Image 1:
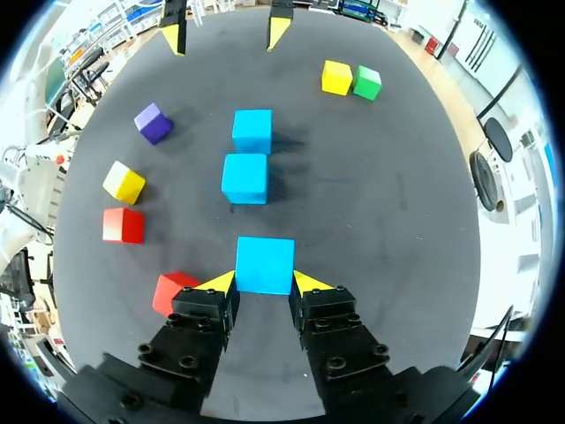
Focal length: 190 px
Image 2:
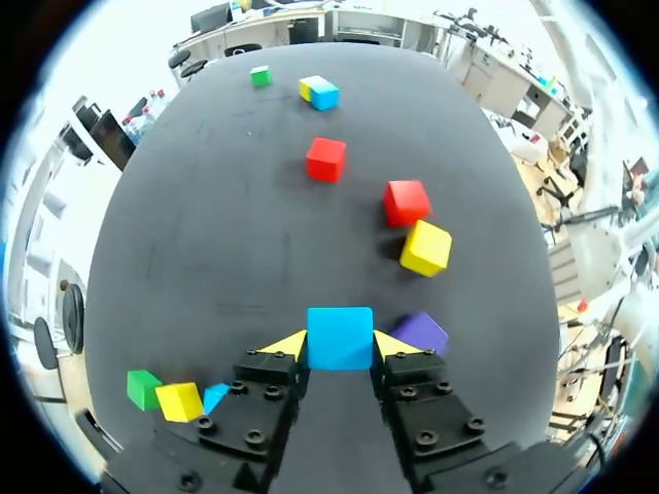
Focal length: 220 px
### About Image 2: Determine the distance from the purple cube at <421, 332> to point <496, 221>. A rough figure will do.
7 inches

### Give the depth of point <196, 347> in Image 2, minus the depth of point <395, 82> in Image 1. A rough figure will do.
-2 inches

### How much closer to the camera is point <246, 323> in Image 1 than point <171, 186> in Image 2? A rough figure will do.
3 inches

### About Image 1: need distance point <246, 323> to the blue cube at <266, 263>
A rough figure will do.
3 inches

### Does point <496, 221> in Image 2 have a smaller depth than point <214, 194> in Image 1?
No

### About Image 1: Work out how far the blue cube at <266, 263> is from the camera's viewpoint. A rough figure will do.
3 inches

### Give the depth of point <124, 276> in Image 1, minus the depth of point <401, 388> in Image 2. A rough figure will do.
3 inches

